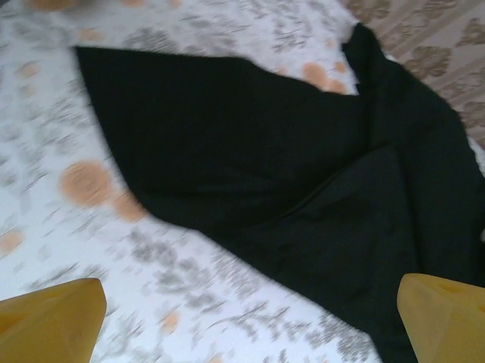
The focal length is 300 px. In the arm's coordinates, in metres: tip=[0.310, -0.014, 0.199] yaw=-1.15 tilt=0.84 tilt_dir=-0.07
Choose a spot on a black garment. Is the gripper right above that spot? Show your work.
Black garment: at (342, 194)
Where the gripper would land: (150, 272)
Offset right in the image ≈ 0.205 m
Offset up in the image ≈ 0.083 m
Image right, in the arm's axes = (cos(yaw), sin(yaw)) = (cos(-1.15), sin(-1.15)) = (0.408, -0.913)
Image up, in the arm's axes = (-sin(yaw), cos(yaw)) = (0.913, 0.408)
Move = offset right · image right + offset up · image up = 0.205 · (0.408, -0.913) + 0.083 · (0.913, 0.408) = (0.159, -0.153) m
New position = tip + move = (0.310, -0.014) + (0.159, -0.153) = (0.469, -0.167) m
Length of the move = √(0.159² + (-0.153)²) = 0.221 m
Lined up (within 0.02 m)? 0.221 ≥ 0.02, so no
